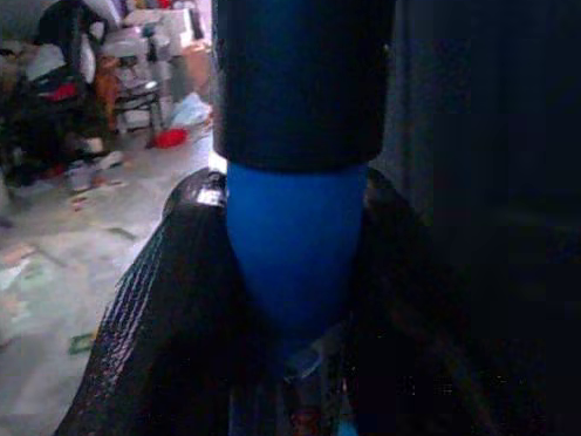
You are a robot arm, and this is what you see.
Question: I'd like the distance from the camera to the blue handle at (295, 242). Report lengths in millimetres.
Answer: ~63 mm

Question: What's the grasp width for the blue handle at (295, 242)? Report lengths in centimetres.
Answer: ~1.6 cm

